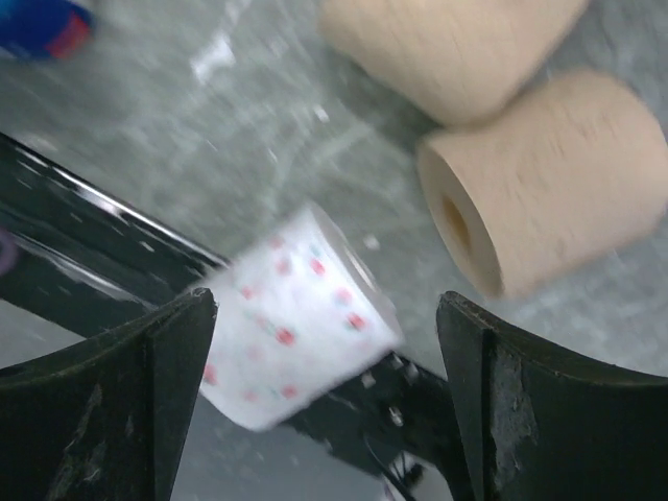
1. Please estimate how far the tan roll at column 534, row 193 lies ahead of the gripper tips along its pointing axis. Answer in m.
0.080 m
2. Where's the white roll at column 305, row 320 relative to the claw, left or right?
left
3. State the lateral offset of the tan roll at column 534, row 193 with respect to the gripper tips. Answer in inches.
right by 4.2 in
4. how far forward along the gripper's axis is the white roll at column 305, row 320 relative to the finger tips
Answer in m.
0.037 m
